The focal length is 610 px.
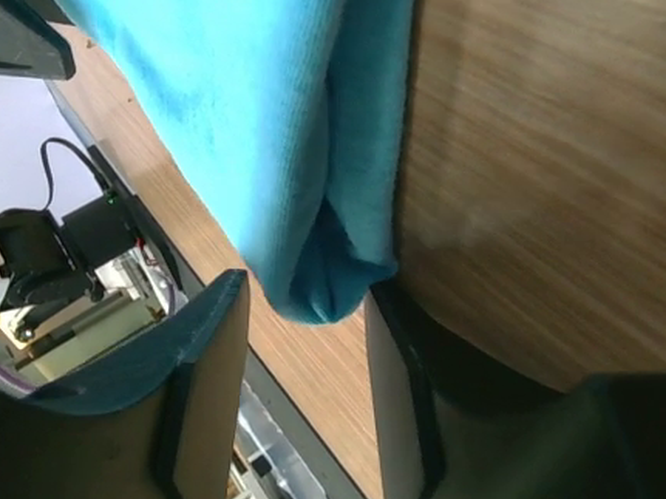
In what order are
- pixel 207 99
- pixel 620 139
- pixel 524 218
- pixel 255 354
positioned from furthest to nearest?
pixel 255 354
pixel 207 99
pixel 524 218
pixel 620 139

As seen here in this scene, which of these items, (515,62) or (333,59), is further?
(333,59)

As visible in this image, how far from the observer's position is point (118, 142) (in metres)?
0.479

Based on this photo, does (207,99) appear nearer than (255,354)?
Yes

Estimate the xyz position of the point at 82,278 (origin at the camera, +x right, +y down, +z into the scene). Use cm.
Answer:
(-24.1, 2.8, 57.7)

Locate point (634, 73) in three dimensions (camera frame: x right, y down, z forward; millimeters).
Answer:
(31, -18, 62)

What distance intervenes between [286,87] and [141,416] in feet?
0.194

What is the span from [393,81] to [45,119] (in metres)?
0.853

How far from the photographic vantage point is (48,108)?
2.677 feet

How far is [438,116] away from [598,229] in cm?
3.0

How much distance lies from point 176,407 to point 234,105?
67mm

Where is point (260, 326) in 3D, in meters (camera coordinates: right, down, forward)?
(-0.043, 0.045, 0.363)

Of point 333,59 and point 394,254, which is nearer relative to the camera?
point 333,59

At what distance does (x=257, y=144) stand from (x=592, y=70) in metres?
0.067

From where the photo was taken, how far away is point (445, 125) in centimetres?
9.4

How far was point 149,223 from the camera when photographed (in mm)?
564

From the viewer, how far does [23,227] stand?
55.4 cm

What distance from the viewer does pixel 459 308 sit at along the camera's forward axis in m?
0.125

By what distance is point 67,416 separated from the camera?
0.044 m

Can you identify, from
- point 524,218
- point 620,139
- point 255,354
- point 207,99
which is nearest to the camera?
point 620,139

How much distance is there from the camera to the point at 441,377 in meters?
0.082

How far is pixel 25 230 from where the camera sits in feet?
1.810

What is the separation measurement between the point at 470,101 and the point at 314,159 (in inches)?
1.37
